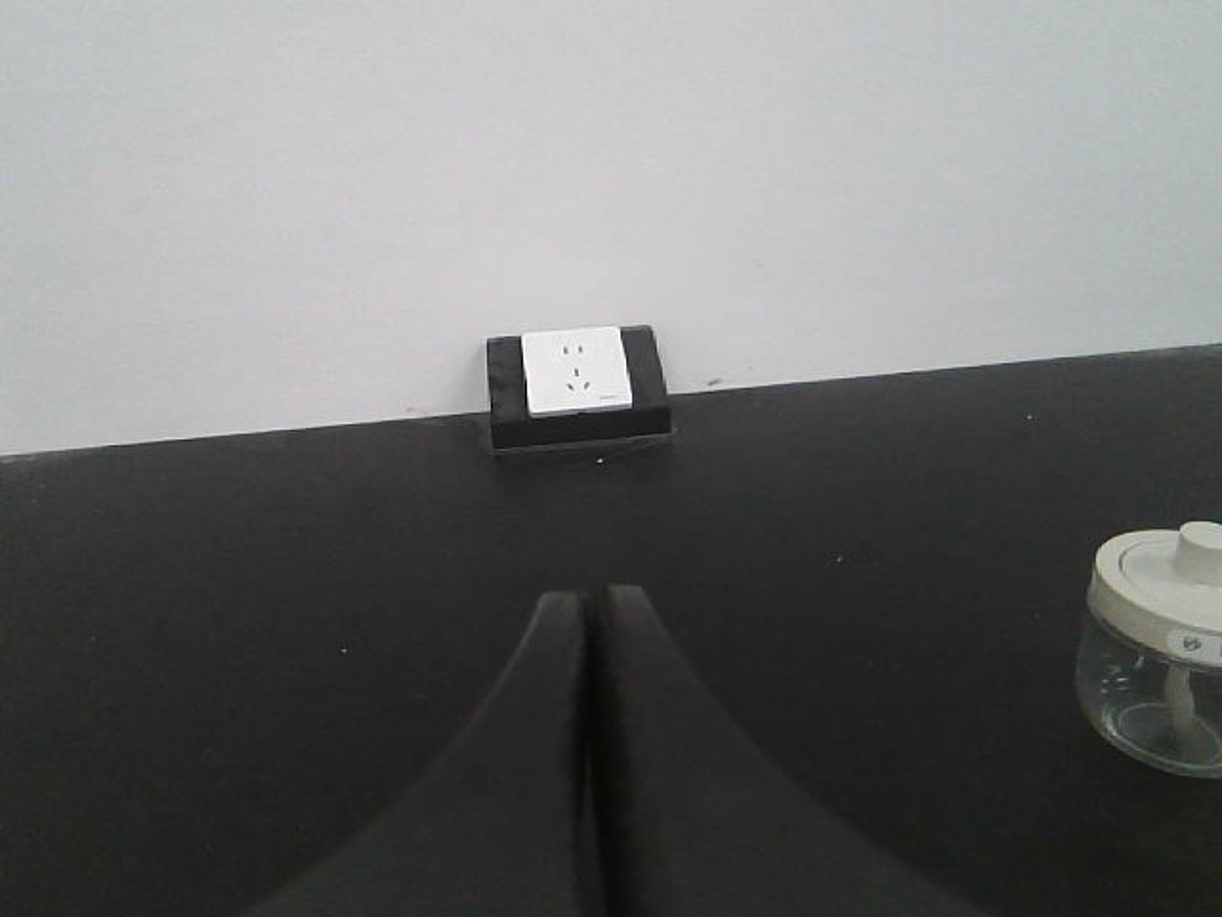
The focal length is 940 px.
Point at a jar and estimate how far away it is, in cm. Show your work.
Position in the image: (1158, 648)
Edges: (1147, 530), (1147, 765)
Size in the image = 765 - 530 = 235 px
Physical size ~ 9.7 cm
Distance = focal length * physical size / size in the image = 940 * 9.7 / 235 = 38.8 cm
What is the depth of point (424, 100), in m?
0.73
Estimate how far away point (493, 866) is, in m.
0.06
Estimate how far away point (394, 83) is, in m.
0.72
